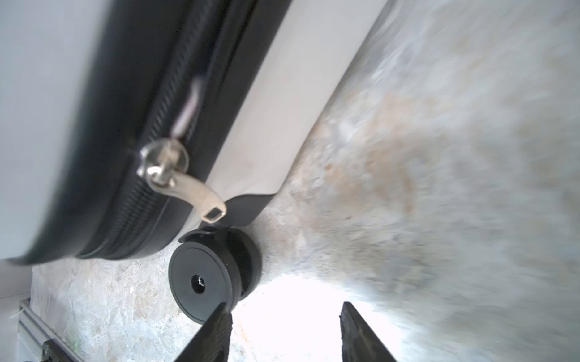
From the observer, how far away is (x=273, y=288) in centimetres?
16.1

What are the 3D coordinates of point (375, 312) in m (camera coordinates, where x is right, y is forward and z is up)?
(0.053, 0.128, -0.077)

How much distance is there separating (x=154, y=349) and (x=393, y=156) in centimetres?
30.8

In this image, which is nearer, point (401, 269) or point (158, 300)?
point (401, 269)

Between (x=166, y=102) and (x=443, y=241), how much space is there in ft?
0.474

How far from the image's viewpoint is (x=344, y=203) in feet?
0.470

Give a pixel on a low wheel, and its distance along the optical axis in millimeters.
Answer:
[203, 282], 142 millimeters

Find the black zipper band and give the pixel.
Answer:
(139, 195)

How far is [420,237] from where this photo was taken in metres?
0.123

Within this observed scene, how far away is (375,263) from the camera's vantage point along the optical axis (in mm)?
131

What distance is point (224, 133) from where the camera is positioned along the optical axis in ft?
0.260

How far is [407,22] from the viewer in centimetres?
13.8

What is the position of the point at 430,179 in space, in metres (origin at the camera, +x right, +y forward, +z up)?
(0.080, 0.124, 0.000)

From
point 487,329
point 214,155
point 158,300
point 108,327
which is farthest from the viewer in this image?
point 108,327

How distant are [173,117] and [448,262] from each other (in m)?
0.146

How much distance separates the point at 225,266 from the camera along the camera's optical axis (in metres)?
0.131

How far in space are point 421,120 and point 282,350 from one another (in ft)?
0.581

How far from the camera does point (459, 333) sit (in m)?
0.110

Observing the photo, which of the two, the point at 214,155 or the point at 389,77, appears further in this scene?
the point at 389,77
